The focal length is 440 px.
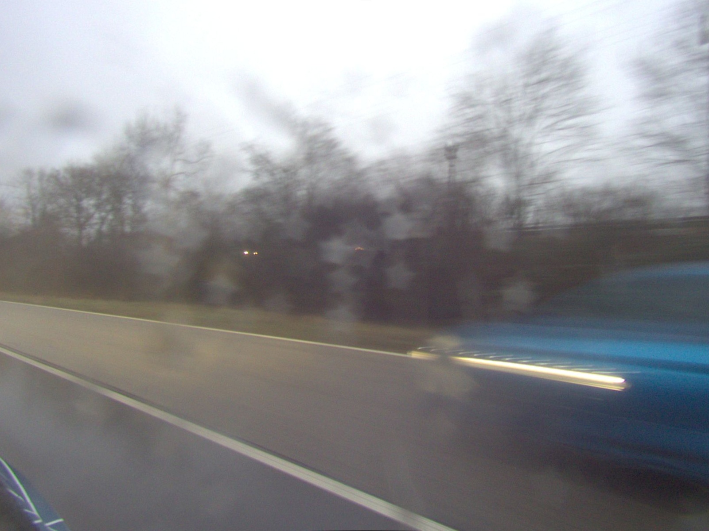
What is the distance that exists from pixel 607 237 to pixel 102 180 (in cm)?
4522

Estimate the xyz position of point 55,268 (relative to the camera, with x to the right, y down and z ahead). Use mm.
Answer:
(-22589, 219, 34166)

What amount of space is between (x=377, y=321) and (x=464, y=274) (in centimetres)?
324

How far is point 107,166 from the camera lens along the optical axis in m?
43.1

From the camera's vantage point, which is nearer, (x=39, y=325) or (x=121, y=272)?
(x=39, y=325)

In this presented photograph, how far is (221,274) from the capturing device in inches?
855

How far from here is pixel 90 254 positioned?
104 feet

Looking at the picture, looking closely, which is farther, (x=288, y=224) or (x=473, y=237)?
(x=288, y=224)

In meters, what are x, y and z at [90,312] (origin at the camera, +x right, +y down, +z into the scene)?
(-10.05, 1.73, 17.18)

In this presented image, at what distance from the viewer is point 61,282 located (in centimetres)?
3387

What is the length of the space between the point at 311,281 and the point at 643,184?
1137 centimetres

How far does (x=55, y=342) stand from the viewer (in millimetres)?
9835

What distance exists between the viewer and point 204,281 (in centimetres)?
2168

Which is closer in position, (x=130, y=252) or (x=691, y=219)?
(x=691, y=219)

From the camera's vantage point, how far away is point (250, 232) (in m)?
19.6

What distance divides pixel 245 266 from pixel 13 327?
10353 millimetres

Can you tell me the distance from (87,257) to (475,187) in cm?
2822

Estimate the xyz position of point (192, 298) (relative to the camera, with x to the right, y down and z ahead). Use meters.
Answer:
(-8.10, 1.59, 22.41)

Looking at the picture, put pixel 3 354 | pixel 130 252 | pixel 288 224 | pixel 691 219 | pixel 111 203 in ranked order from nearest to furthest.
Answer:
pixel 3 354
pixel 691 219
pixel 288 224
pixel 130 252
pixel 111 203

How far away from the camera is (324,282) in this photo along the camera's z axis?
54.0 feet

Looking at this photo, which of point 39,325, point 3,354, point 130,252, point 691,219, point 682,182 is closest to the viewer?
point 3,354

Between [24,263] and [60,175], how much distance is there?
15.0 m

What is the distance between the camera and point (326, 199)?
16.6 m
